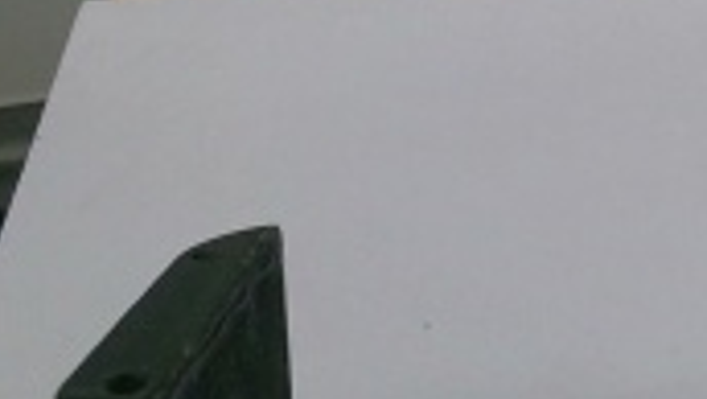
how far away is point <598, 10> from the camera in this shot
Answer: 375 millimeters, roughly.
At what distance from the camera does point <647, 55> appear?
Answer: About 338 millimeters.
farther from camera: point <429, 248> or point <224, 166>?
Answer: Point <224, 166> is the more distant one.
